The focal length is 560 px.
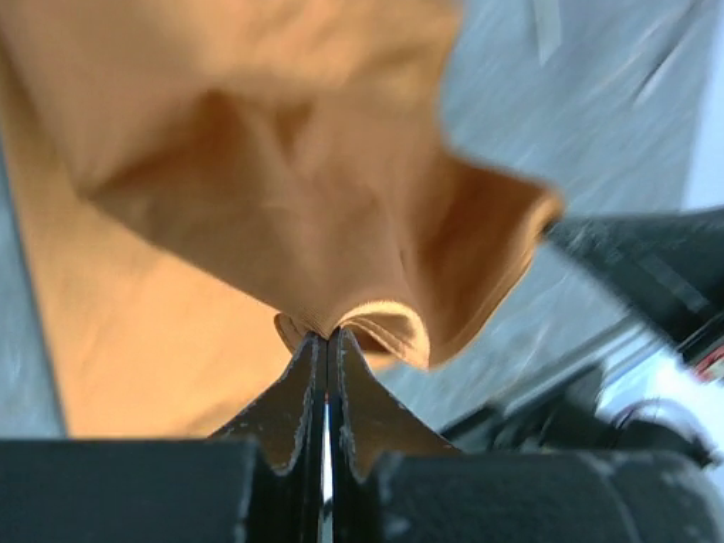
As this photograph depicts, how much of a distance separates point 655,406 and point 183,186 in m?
0.533

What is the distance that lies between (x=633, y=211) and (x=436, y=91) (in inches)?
13.82

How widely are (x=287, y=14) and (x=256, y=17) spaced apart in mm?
19

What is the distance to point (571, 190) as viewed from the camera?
0.514m

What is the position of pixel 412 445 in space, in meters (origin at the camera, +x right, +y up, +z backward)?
(0.007, -0.024, -0.078)

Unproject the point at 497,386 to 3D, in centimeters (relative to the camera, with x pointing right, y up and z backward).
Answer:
(12.6, -10.8, -52.6)

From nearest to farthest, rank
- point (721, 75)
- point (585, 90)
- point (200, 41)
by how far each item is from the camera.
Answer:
point (200, 41)
point (585, 90)
point (721, 75)

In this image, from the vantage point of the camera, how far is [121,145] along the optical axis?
9.42 inches

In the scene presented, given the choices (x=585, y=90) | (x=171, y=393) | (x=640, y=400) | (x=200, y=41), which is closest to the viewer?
(x=200, y=41)

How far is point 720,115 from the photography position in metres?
0.656

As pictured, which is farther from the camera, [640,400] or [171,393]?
[640,400]

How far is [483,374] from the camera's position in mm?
505

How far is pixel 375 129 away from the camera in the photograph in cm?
32.5

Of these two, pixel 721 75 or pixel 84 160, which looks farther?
pixel 721 75

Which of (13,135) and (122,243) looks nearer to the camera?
(13,135)

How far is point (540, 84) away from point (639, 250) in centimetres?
22.5

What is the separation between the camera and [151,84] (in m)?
0.243

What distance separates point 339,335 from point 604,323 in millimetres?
580

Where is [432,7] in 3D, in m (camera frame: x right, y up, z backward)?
(0.043, 0.162, -0.342)

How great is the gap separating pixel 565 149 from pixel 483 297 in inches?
11.21

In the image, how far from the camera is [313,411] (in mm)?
90

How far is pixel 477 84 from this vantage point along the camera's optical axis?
393 mm

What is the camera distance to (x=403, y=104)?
344mm
